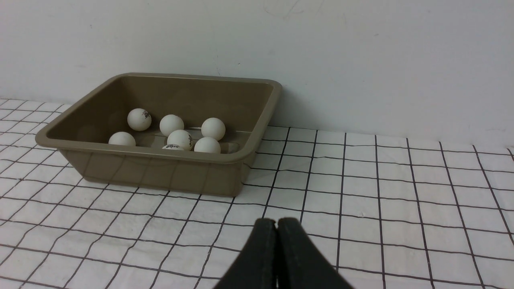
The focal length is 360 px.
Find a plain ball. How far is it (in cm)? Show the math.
Location: (138, 117)
Edges: (139, 108), (139, 131)
Size in pixels = 131 - 108 = 23 px
Actual size ~ 4.0 cm
Distance from the camera = focal length * actual size / size in pixels = 360 * 4.0 / 23 = 62.6 cm
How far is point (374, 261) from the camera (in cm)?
40.3
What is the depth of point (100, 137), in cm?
58.4
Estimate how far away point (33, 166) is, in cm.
59.7
